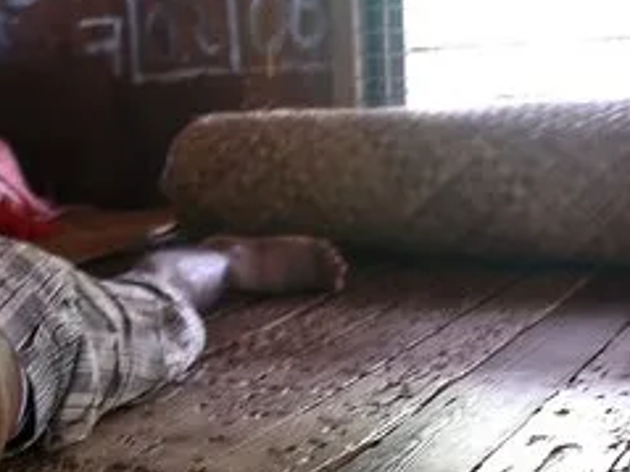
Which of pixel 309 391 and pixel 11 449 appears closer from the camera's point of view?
pixel 11 449

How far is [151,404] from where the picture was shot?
8.35 ft

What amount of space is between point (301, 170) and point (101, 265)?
621mm

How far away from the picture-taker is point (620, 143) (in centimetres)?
371

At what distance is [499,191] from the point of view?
12.5ft

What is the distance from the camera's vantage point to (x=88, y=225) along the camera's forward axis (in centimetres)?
533

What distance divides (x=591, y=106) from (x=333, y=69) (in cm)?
162

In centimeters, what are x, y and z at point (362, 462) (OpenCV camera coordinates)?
(7, 34, 212)

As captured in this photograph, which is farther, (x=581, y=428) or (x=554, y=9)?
(x=554, y=9)

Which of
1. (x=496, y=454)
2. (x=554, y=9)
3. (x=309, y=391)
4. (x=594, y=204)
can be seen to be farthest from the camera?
(x=554, y=9)

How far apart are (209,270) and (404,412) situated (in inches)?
46.0

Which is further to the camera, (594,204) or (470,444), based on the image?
(594,204)

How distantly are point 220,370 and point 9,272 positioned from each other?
0.59 m

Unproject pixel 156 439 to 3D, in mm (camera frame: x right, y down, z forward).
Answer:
(-256, 330, 2297)

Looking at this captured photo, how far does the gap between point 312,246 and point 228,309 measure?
333 millimetres

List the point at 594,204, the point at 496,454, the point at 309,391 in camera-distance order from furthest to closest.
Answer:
1. the point at 594,204
2. the point at 309,391
3. the point at 496,454

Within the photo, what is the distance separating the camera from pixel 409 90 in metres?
5.42

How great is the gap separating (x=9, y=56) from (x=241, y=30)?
3.68ft

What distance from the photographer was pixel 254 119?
4.22 meters

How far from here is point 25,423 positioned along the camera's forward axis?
218 cm

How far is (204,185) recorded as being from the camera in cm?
415

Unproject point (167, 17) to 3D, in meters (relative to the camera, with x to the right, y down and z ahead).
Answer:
(-0.58, -0.86, 5.64)

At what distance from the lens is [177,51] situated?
222 inches
